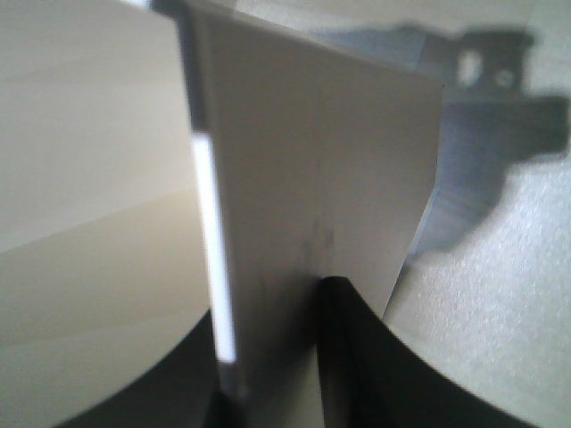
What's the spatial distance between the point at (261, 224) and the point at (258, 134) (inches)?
0.7 inches
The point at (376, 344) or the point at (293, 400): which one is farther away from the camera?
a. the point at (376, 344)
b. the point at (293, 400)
b. the point at (293, 400)
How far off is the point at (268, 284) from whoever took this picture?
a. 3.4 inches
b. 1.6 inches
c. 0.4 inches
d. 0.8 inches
a. 3.4 inches
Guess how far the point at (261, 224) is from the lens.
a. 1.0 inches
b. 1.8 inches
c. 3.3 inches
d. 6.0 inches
c. 3.3 inches
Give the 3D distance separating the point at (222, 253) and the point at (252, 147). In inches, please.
0.8 inches
